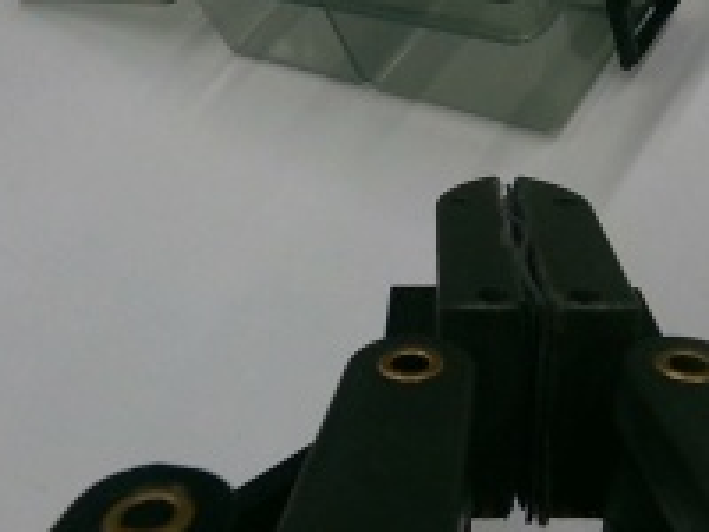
The surface at (533, 399) appears at a camera distance of 8.6 centimetres.
The surface at (264, 150) is at a depth of 22.9 centimetres.
The distance separating the surface at (675, 448) and the surface at (207, 359) is roughly 14.3 centimetres.
The nearer to the camera, of the surface at (675, 448) and the surface at (249, 179), is the surface at (675, 448).
distance from the surface at (260, 274) to the surface at (239, 200) is roughly 3.0 centimetres
